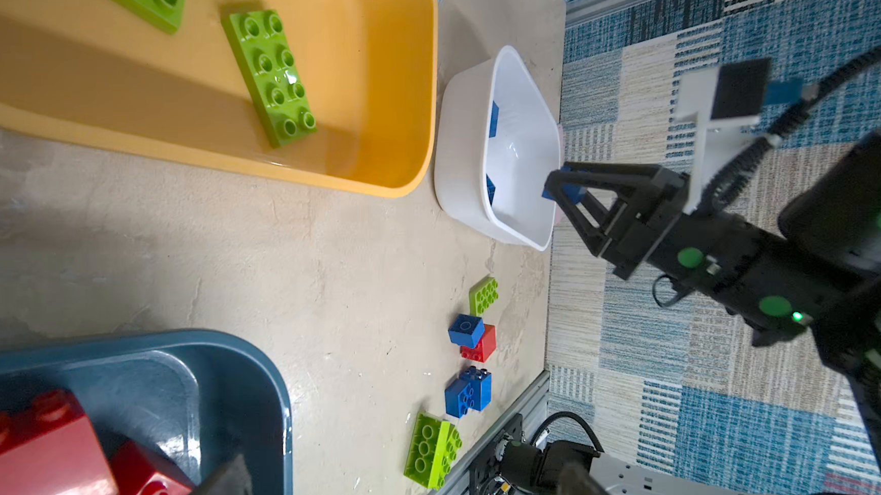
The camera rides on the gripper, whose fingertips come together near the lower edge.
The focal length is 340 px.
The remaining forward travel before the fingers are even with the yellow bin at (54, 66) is 9.5 cm.
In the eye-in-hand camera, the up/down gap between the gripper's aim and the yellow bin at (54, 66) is 10.2 cm up.
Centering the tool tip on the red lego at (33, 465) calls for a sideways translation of 13.1 cm to the left.
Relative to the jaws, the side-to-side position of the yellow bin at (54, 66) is 14.0 cm to the left.
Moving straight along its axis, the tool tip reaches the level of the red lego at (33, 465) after 1.8 cm.
